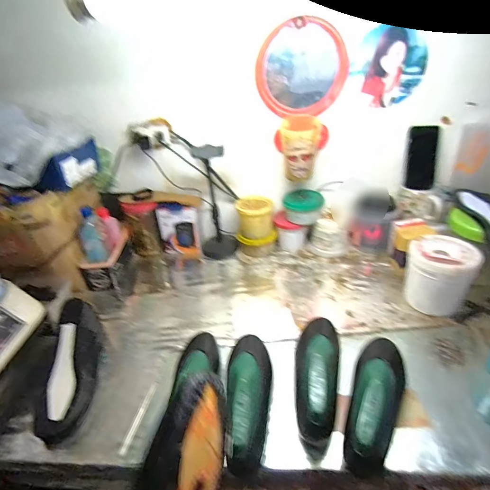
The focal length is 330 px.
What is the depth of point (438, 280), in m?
0.64
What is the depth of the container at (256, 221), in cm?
92.6
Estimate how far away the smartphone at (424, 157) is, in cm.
85.8
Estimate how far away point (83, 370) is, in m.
0.58
